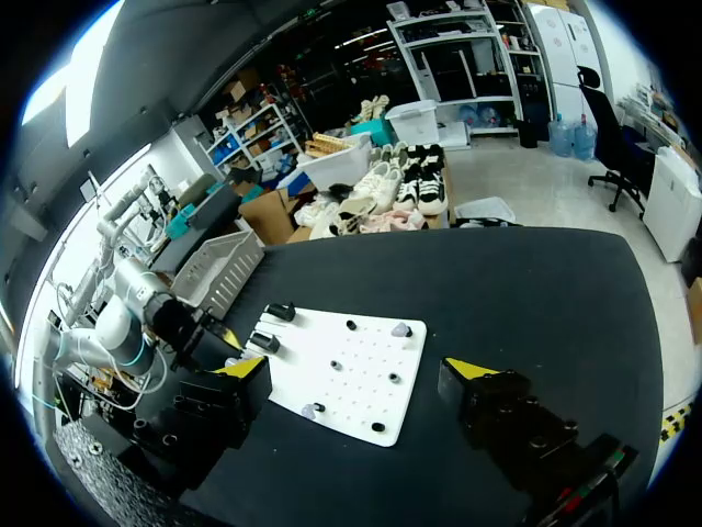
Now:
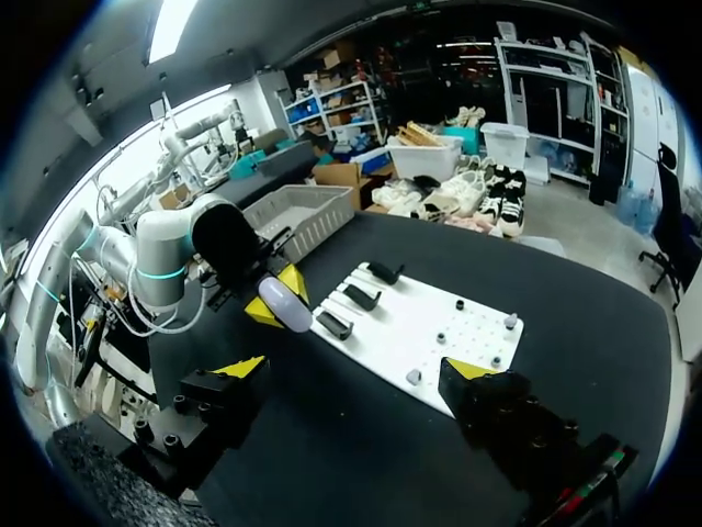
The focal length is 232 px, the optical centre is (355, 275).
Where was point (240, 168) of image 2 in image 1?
[176, 227]
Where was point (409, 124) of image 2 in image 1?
[315, 136]
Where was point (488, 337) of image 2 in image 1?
[385, 351]
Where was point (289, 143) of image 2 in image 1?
[216, 186]
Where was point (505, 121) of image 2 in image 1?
[416, 99]
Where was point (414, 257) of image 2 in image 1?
[312, 284]
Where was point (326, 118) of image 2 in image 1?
[247, 150]
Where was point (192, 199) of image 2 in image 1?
[143, 269]
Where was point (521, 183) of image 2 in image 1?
[437, 157]
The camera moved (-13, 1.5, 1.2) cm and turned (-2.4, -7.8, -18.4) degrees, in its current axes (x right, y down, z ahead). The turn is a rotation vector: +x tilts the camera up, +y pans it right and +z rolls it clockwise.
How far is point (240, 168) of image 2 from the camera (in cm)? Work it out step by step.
Match in image 1: (176, 227)
Lens distortion: too large to triangulate
Estimated depth ≈ 177.6 cm
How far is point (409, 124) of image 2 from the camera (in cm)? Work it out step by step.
Match in image 1: (315, 136)
Lens distortion: too large to triangulate
Estimated depth ≈ 118.9 cm
